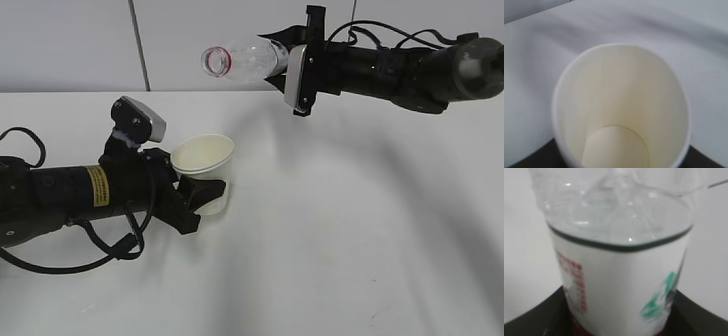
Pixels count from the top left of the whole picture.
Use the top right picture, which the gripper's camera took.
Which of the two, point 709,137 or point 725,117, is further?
point 725,117

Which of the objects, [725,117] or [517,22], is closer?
[725,117]

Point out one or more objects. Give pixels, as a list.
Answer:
- cup [621, 112]

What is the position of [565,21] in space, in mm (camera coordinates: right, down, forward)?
(-108, -121, 369)

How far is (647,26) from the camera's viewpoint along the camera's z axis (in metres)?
0.384

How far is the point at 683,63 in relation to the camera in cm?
29.8

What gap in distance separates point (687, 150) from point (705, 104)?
0.179 meters

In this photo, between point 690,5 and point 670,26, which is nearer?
point 670,26

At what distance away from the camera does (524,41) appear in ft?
0.999

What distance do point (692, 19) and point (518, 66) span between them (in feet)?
1.312

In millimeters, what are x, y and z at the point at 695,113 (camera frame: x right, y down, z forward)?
(102, 46, 221)

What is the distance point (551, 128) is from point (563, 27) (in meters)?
0.227

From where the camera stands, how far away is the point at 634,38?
343 mm

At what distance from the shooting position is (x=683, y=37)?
36.4 centimetres

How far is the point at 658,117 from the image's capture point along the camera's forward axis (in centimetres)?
12.2

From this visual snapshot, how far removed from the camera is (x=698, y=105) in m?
0.232

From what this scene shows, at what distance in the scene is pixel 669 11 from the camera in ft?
1.494

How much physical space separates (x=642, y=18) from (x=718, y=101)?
0.853ft
